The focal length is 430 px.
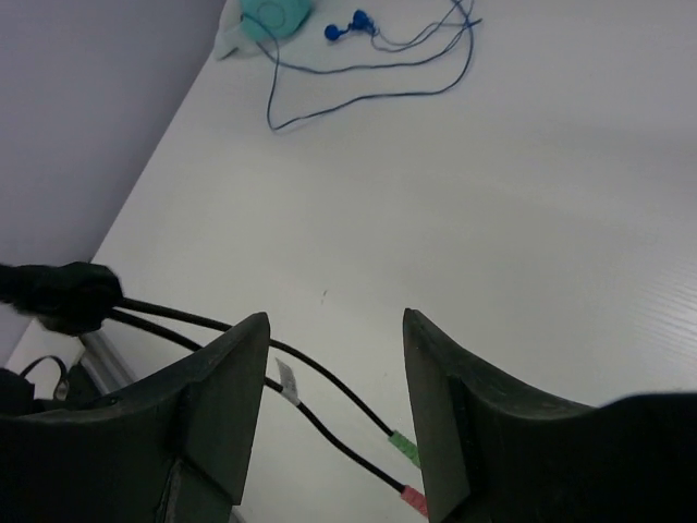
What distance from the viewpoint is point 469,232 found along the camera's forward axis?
31.6 cm

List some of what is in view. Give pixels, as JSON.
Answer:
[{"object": "thin black cable", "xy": [335, 380]}]

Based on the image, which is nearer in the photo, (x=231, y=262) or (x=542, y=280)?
(x=542, y=280)

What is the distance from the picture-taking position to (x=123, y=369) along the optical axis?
1.647 feet

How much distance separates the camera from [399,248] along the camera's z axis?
34.5 centimetres

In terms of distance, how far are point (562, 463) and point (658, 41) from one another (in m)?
0.348

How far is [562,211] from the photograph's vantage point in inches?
11.15

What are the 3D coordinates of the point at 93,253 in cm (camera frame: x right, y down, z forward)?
(-41.8, -1.8, 69.3)

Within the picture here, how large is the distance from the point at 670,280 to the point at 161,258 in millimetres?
510

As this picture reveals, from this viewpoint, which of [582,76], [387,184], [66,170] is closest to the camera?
[582,76]

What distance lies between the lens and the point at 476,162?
1.090ft

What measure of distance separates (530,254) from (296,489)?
24.2 cm

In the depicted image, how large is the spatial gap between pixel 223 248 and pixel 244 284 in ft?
0.208

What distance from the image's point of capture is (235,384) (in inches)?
4.08

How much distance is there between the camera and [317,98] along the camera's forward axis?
46.9 cm

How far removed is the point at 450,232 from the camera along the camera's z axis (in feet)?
1.066

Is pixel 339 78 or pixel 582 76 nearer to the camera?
pixel 582 76

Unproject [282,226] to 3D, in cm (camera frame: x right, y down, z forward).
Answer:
(-6.8, -3.9, 43.1)
